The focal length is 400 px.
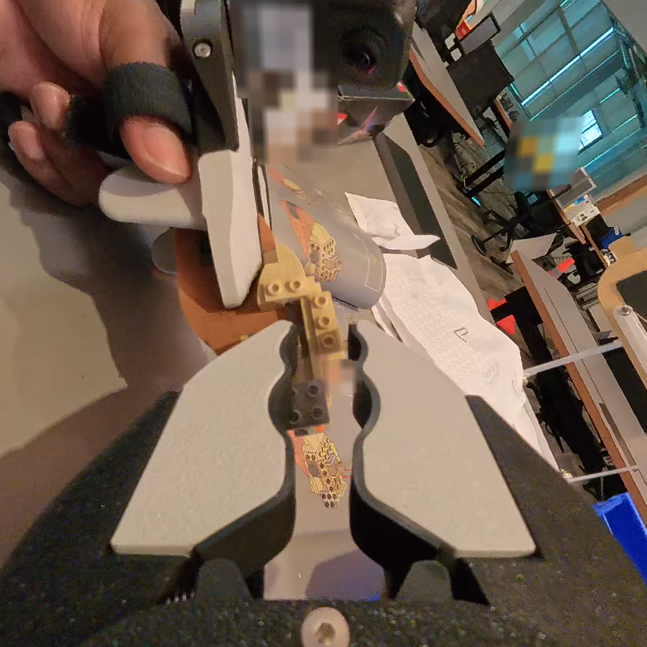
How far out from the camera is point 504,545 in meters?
0.06

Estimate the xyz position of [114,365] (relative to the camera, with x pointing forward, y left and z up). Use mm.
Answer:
(196, 102, -22)

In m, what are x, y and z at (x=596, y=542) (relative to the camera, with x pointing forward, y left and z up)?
(0.062, -0.044, -0.035)

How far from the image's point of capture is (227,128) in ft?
0.50

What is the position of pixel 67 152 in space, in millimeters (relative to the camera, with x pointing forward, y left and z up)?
(187, 114, 75)

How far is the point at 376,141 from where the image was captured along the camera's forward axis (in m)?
0.66

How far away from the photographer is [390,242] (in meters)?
0.44

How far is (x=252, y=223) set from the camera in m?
0.16

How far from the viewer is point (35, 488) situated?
0.494ft

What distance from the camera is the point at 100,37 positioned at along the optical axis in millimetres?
167

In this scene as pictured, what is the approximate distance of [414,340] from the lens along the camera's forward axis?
0.38 m

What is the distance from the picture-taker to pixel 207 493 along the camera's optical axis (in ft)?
0.23

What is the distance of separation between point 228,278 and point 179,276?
2.8 centimetres
